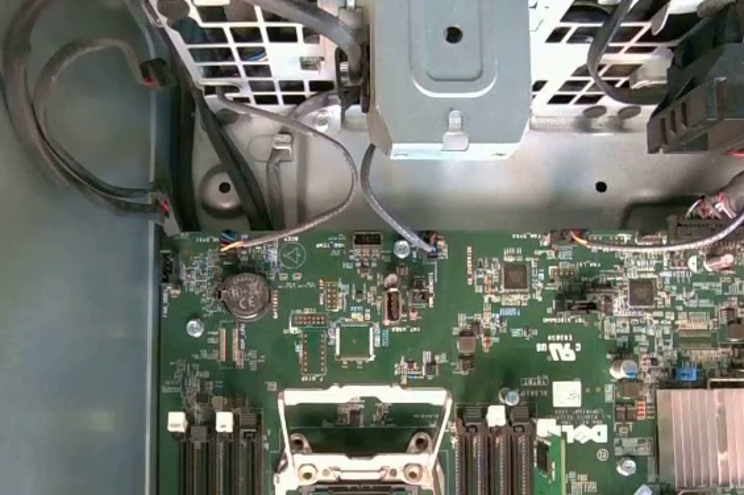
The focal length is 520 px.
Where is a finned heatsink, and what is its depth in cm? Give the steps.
Location: (709, 436)
Endpoints: (707, 388), (710, 487)
Size in the image = √((710 − 707)² + (487 − 388)²) = 99 px
True size ≈ 4.3 cm
Depth = focal length × true size ÷ size in the image = 520 × 4.3 ÷ 99 = 22.6 cm
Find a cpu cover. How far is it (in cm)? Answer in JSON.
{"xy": [358, 395], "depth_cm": 23.3}
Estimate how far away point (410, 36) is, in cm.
15.9
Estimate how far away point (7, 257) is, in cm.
13.3
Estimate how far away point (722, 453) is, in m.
0.22
